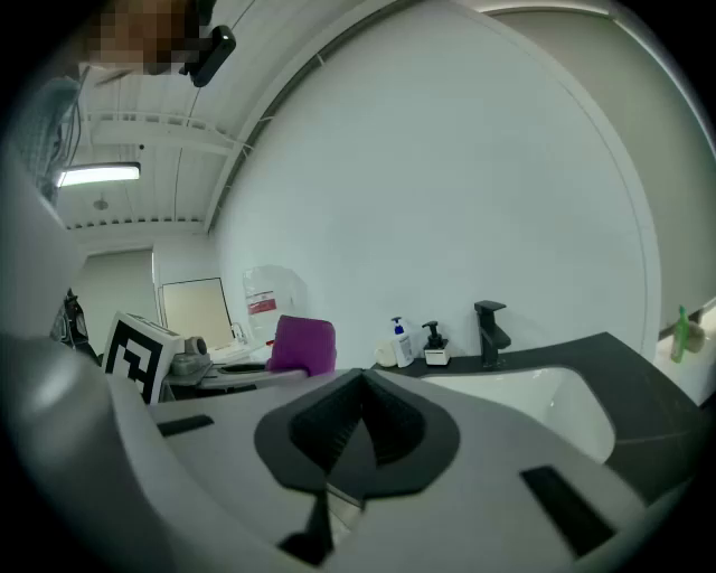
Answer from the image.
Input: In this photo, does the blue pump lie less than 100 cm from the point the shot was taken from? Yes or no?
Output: yes
